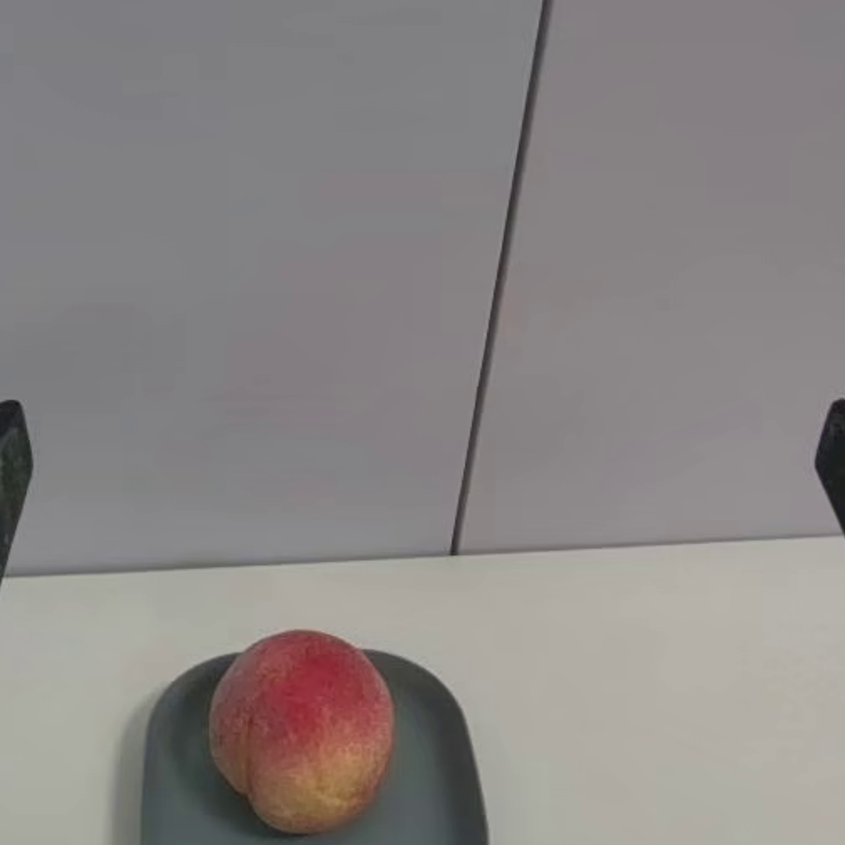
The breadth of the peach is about 7.0 cm.
